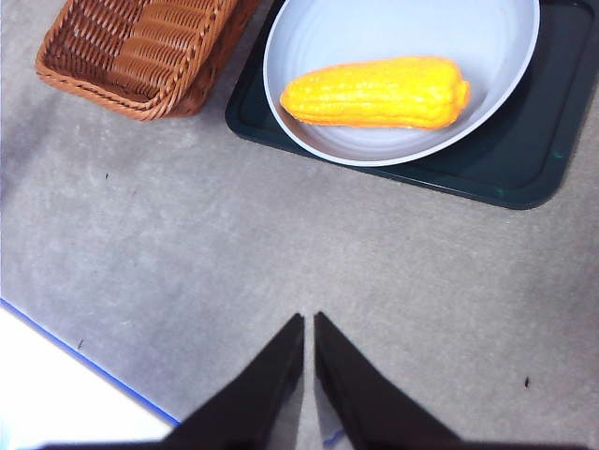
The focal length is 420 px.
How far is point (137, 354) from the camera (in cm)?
34.9
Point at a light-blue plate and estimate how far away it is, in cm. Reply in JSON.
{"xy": [309, 38], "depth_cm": 36.0}
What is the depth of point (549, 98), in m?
0.282
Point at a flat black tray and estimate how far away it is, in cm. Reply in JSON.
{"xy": [524, 141], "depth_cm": 28.1}
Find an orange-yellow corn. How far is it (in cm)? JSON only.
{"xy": [374, 92], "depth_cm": 28.3}
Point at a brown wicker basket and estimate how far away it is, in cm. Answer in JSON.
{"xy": [141, 56], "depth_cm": 43.5}
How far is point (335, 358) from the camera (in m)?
0.091
